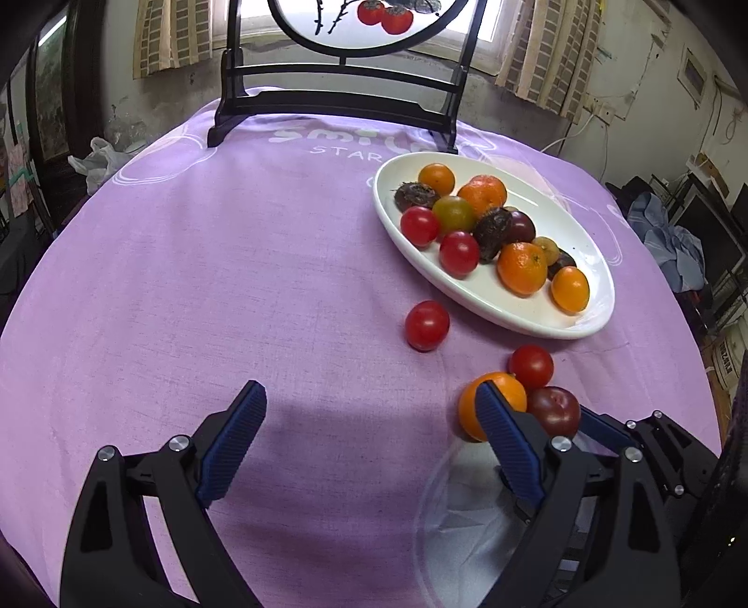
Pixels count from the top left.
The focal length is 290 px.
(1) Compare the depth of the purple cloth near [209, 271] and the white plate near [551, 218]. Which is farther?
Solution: The white plate
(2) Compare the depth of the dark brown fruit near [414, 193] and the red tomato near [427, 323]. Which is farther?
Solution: The dark brown fruit
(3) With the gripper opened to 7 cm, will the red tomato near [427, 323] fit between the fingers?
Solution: Yes
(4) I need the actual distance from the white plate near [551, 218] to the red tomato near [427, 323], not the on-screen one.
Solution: ~25.4 cm
